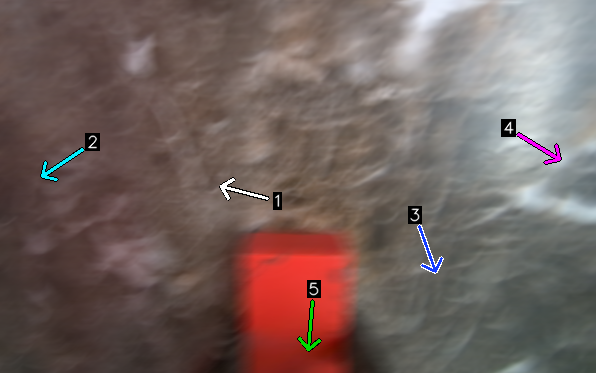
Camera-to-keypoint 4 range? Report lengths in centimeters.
roughly 7.9 cm
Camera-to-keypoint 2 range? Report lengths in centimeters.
roughly 9.4 cm
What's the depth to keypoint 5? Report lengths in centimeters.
roughly 8.4 cm
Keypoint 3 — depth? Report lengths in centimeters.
roughly 9.3 cm
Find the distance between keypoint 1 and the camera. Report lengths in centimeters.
roughly 9.0 cm
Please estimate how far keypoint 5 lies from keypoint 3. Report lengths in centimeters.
roughly 4.6 cm
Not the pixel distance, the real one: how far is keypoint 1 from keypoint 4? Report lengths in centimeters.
roughly 10.0 cm
